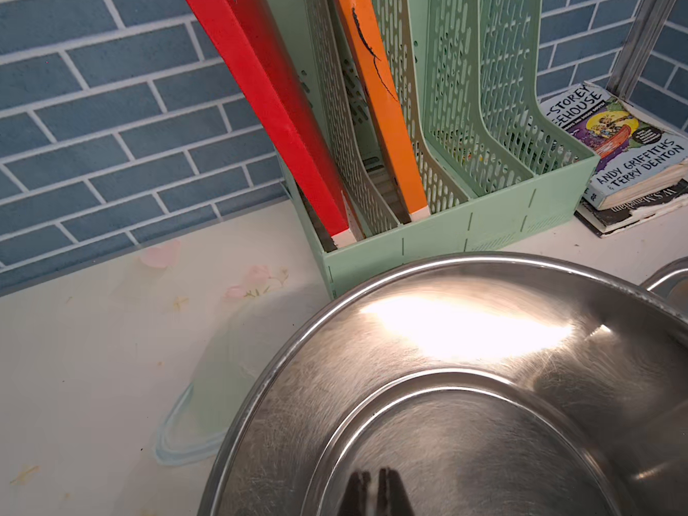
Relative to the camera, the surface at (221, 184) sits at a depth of fifty-two centimetres.
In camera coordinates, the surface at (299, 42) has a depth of forty-five centimetres.
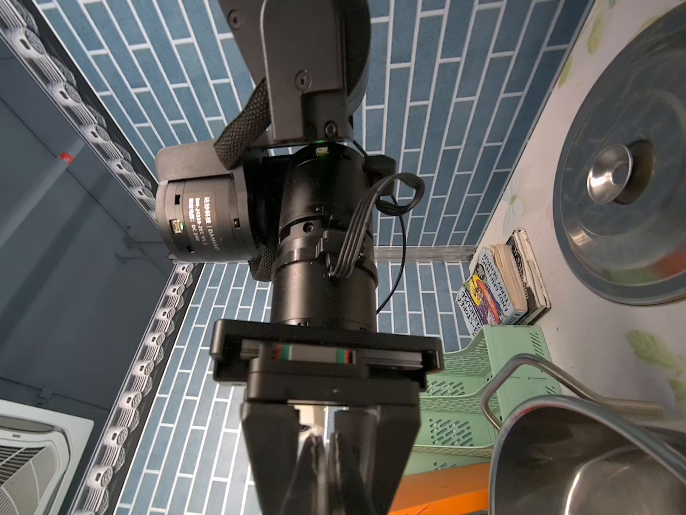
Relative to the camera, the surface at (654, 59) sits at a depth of thirty-one centimetres.
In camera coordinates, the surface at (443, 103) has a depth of fifty-seven centimetres.
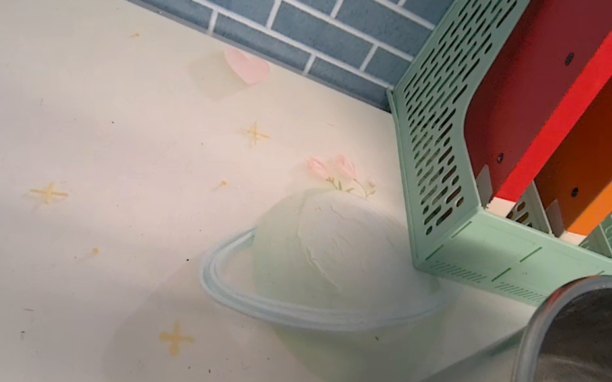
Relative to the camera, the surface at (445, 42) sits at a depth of fifty-one centimetres.
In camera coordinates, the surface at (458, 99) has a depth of forty-six centimetres.
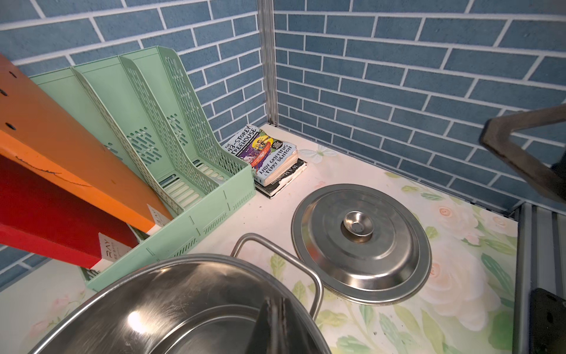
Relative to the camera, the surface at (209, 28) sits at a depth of forty-nine centimetres.
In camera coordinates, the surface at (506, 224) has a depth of forty-one centimetres.
